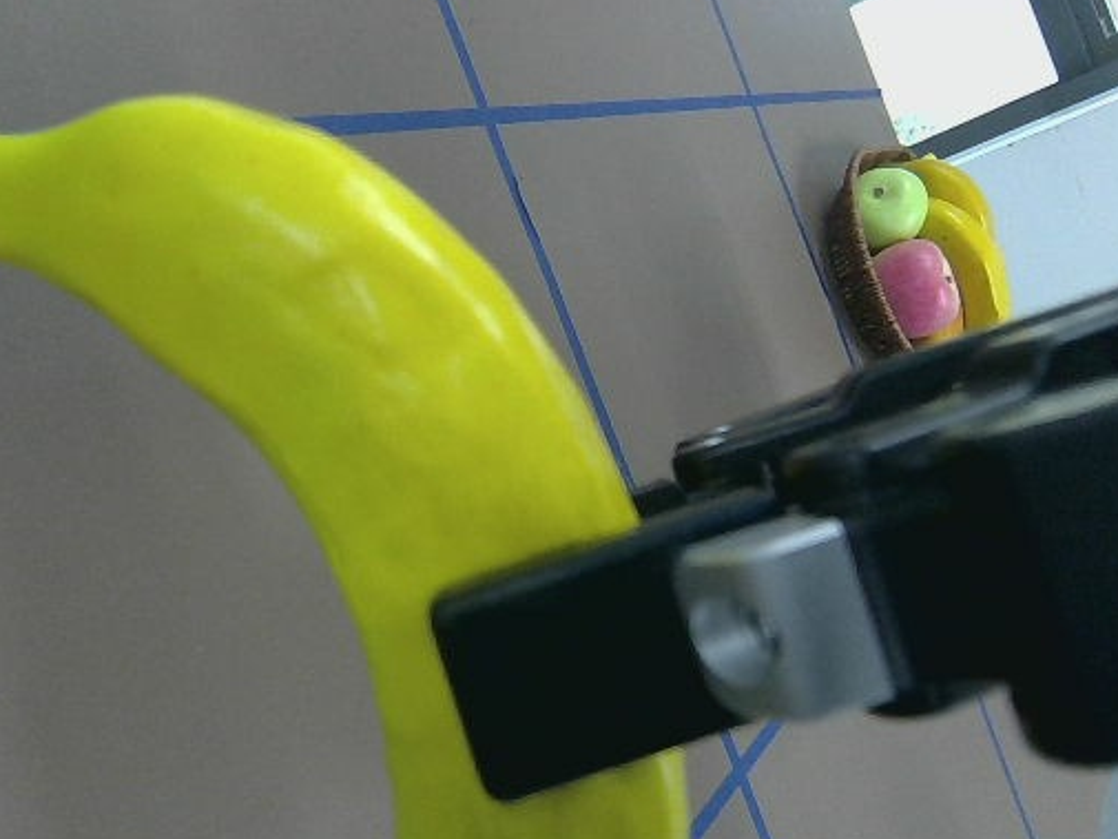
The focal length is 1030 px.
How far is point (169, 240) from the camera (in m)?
0.11
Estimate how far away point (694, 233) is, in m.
0.72
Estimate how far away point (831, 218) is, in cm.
91.5
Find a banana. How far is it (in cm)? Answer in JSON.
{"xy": [308, 293], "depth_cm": 11.0}
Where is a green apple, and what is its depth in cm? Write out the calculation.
Position in the image: (893, 202)
Edge pixels: (882, 168), (904, 238)
Apparent span = sqrt((904 - 882)^2 + (238 - 168)^2) = 73 px
Real span: about 6.5 cm
Depth = focal length * real span / apparent span = 1030 * 6.5 / 73 = 91.7 cm
